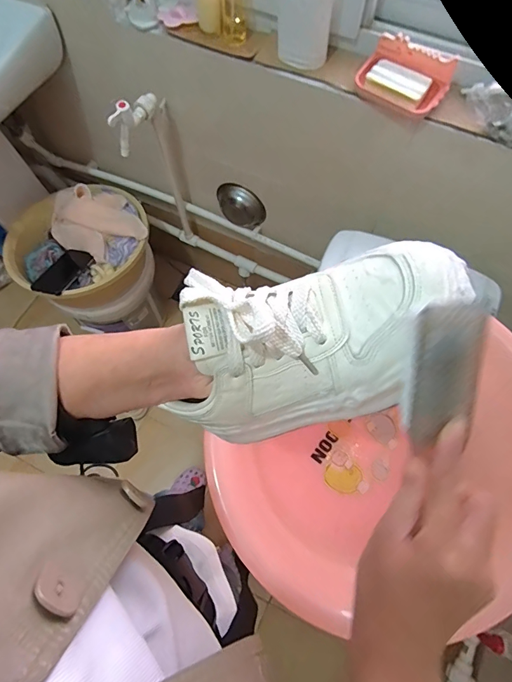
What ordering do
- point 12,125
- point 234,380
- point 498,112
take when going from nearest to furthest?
point 234,380 → point 498,112 → point 12,125

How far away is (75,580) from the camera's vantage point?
0.230 meters

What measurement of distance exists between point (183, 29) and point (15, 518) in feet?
2.816

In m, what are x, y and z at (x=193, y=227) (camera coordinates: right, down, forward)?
(-0.192, -0.348, 1.258)

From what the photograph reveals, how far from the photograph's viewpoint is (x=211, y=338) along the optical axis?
26.7cm

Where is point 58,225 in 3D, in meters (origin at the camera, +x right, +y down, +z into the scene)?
(-0.504, -0.295, 1.044)

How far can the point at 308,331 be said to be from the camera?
27.0 cm

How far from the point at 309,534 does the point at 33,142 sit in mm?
1240

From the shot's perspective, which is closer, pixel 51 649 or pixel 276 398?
pixel 51 649

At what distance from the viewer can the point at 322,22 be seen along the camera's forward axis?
2.173 feet

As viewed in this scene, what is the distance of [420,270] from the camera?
0.826 feet

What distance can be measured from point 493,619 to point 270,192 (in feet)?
3.741

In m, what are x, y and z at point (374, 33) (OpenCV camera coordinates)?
(0.203, -0.525, 0.701)

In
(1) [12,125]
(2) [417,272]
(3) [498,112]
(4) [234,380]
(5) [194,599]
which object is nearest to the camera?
(2) [417,272]

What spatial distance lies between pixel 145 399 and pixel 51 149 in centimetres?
121.5

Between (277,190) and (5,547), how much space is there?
3.929 ft

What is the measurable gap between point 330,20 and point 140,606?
0.828 metres

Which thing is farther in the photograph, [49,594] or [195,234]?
[195,234]

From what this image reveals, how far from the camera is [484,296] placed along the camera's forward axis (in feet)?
2.483

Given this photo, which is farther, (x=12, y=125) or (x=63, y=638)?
(x=12, y=125)

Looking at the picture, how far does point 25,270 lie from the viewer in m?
1.042

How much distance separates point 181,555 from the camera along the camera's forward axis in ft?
1.260

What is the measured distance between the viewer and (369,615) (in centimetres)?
23.5
